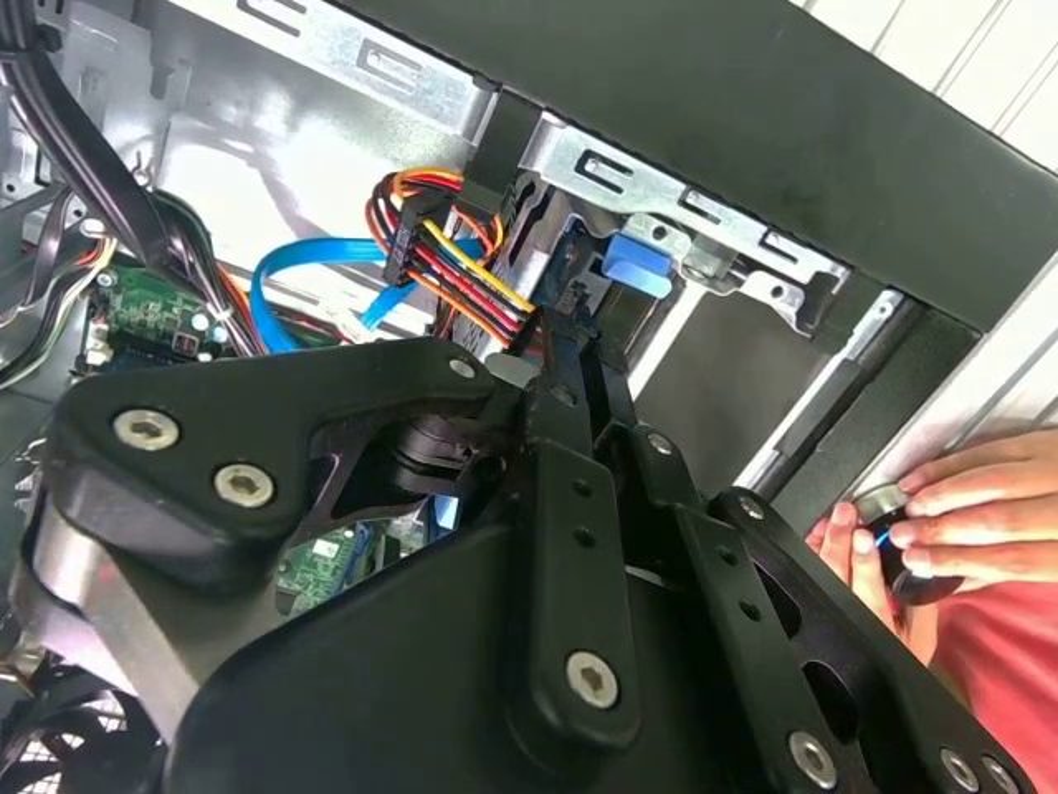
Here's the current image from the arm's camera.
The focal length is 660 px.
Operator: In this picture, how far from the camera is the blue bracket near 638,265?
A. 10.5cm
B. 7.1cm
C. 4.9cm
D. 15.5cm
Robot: D
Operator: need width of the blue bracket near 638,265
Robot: 1.1cm
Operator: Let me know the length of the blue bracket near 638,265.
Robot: 1.7cm
